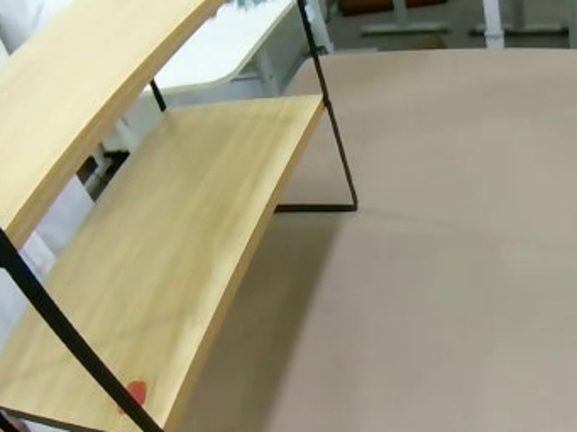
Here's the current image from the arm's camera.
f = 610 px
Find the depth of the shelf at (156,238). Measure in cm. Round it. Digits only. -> 54
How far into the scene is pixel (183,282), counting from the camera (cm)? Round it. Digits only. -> 48
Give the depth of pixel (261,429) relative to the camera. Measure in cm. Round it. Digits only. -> 55
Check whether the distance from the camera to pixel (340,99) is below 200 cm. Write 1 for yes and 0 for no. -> 1
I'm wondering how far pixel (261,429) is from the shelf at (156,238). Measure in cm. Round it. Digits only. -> 20
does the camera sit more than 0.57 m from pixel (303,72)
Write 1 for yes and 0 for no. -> 1
